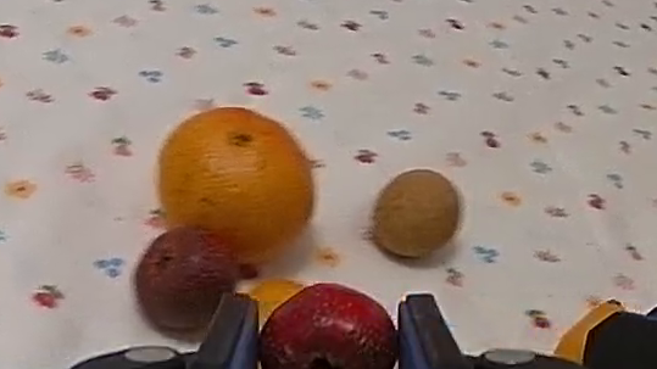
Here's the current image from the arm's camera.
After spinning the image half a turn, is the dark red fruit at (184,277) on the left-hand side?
no
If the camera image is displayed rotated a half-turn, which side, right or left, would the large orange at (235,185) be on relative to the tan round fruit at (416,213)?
right
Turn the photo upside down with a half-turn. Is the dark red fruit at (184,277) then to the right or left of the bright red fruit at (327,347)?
right
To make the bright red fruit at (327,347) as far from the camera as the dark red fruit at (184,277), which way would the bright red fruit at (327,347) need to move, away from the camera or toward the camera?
away from the camera
